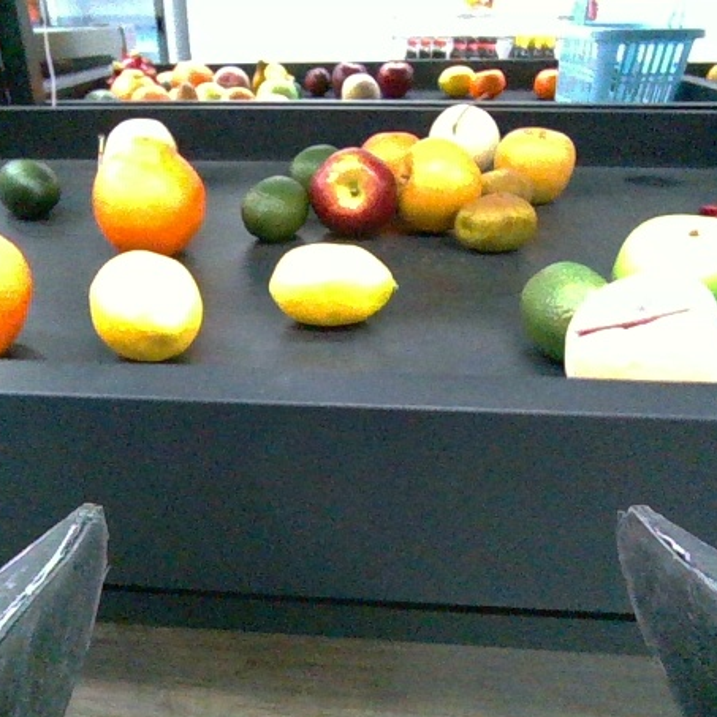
### For someone behind the camera facing the same way, is the lemon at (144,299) on their right-hand side?
no

### To slide the lemon to the horizontal centre of the photo, which way should it move, left or right?
right

